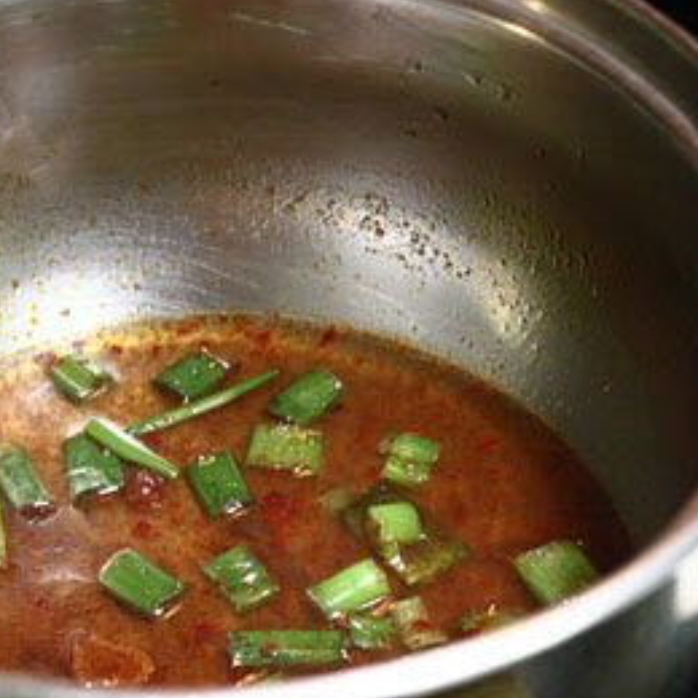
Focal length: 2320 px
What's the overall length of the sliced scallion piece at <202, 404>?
approx. 25 millimeters
